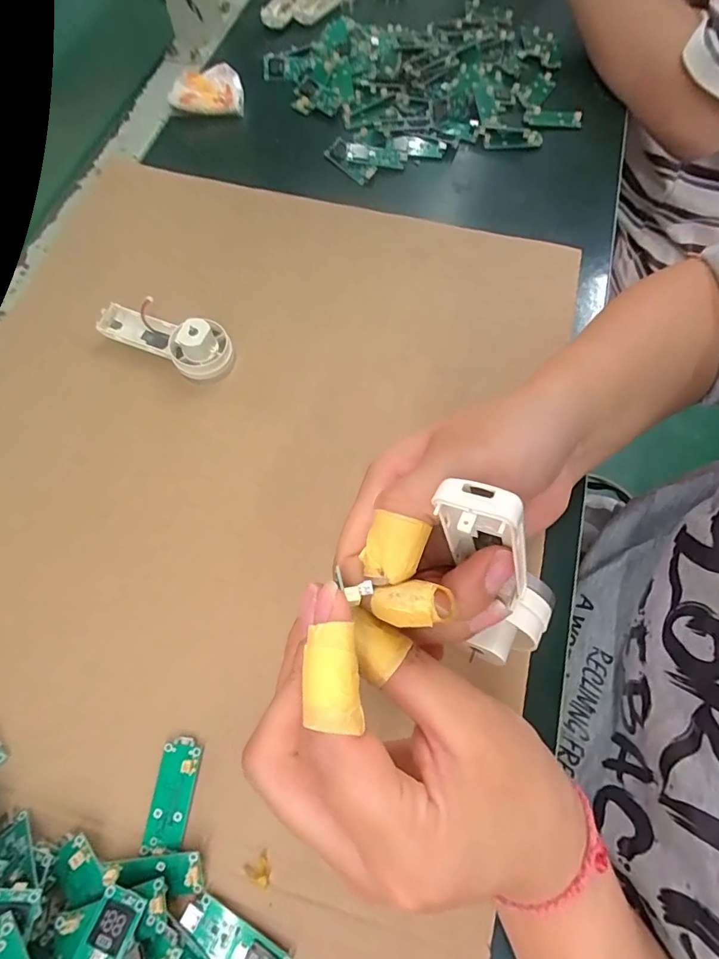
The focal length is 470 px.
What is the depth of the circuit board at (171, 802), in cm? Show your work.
Opposite edges: (187, 737), (159, 853)
Physical span ≈ 5.9 cm
Span in pixels = sqrt((187 - 159)^2 + (853 - 737)^2) = 119 px
Distance = focal length * physical span / span in pixels = 470 * 5.9 / 119 = 23.3 cm
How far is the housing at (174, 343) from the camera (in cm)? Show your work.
Opposite edges: (109, 304), (231, 366)
Physical span ≈ 9.2 cm
Span in pixels = sqrt((231 - 109)^2 + (366 - 304)^2) = 137 px
Distance = focal length * physical span / span in pixels = 470 * 9.2 / 137 = 31.6 cm
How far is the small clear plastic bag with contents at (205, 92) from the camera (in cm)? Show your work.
Opposite edges: (168, 96), (244, 96)
Physical span ≈ 7.0 cm
Span in pixels = 244 - 168 = 76 px
Distance = focal length * physical span / span in pixels = 470 * 7.0 / 76 = 43.3 cm
